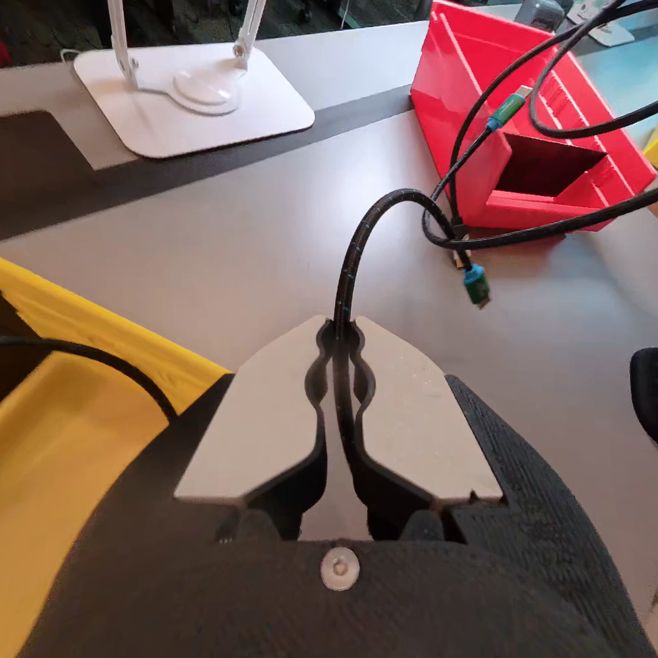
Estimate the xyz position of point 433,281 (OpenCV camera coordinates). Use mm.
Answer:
(117, -52, 361)

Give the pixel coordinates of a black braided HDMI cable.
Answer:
[357,249]

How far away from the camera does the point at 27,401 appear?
223mm

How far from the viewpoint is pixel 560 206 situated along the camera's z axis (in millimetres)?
388

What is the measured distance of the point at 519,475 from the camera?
6.5cm

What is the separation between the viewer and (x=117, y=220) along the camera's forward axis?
1.003ft

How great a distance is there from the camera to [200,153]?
0.365m

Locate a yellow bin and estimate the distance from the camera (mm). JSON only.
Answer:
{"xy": [35, 418], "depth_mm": 222}

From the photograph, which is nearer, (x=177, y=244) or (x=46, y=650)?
(x=46, y=650)

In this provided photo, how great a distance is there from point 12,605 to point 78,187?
31.3cm

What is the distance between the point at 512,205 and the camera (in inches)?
14.36

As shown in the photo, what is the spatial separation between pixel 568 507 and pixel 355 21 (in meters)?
2.833

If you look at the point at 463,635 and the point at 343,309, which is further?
the point at 343,309

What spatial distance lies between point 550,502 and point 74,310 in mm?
202

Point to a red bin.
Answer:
[513,49]

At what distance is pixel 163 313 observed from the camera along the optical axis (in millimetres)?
277

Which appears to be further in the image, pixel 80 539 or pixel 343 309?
pixel 343 309

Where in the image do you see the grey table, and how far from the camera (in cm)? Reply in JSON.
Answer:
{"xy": [225, 249], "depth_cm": 31.9}

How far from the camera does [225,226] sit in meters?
0.331

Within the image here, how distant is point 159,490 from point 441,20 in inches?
22.17

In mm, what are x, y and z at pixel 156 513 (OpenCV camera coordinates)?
(-32, 34, 60)
